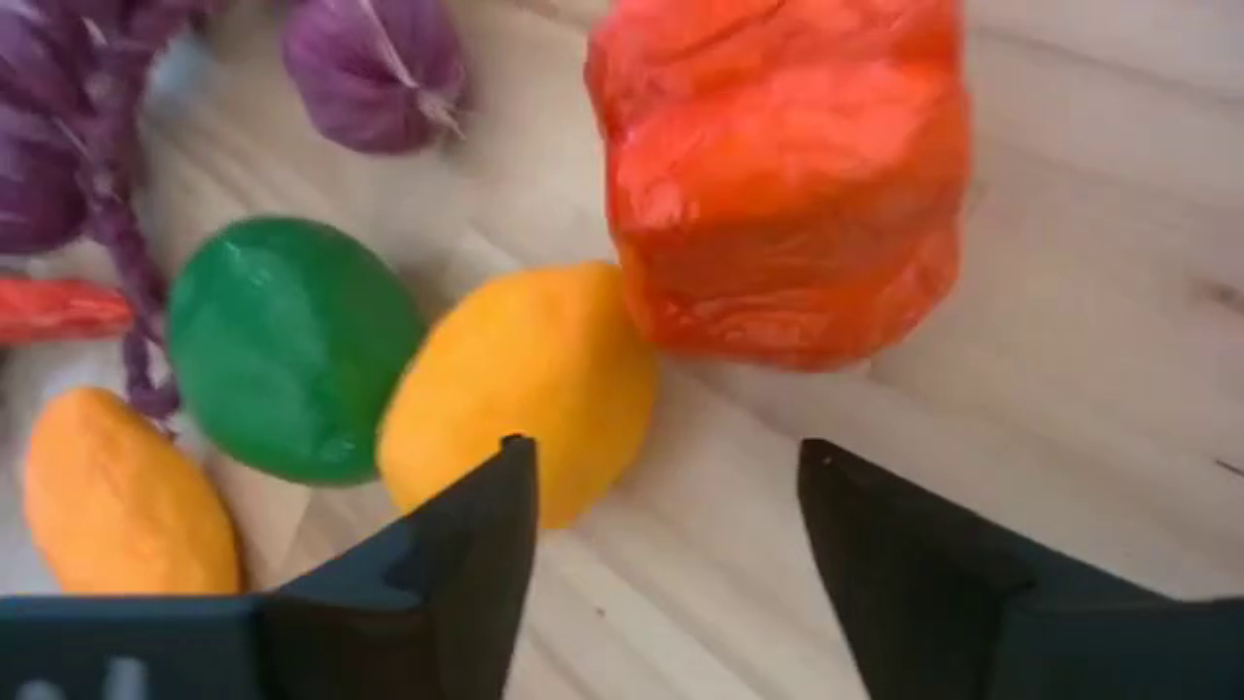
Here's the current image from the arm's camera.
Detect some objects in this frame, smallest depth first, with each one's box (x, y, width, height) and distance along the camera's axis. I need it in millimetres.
1. yellow mango: [377, 262, 280, 267], 129 mm
2. green plastic fruit: [169, 218, 257, 268], 159 mm
3. purple onion: [284, 0, 184, 154], 167 mm
4. yellow mango: [23, 389, 218, 206], 229 mm
5. purple onion: [0, 0, 214, 418], 255 mm
6. red chili pepper: [0, 278, 134, 66], 303 mm

